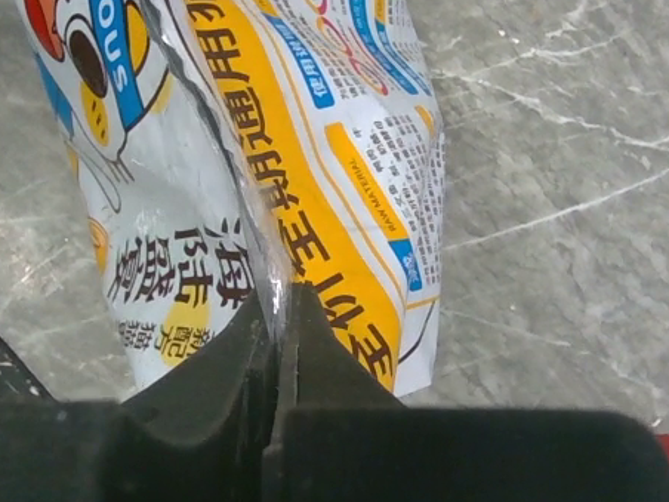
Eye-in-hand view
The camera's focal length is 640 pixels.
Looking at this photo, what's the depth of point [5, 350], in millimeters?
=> From the viewpoint of this photo, point [5, 350] is 372 mm away.
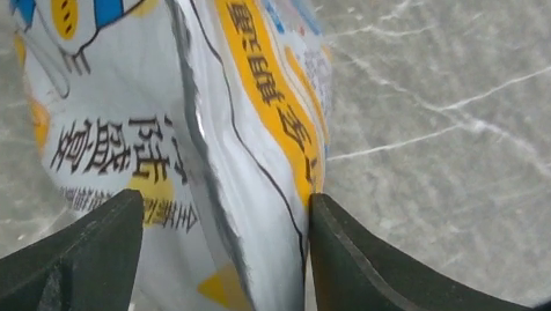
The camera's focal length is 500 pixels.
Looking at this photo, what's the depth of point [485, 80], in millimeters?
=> From the viewpoint of this photo, point [485, 80] is 507 mm away.
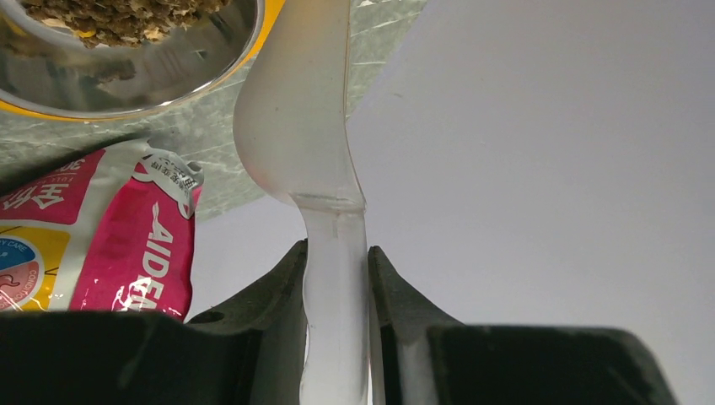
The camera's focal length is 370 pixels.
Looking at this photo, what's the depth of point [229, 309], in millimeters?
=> From the viewpoint of this photo, point [229, 309] is 79 mm away.
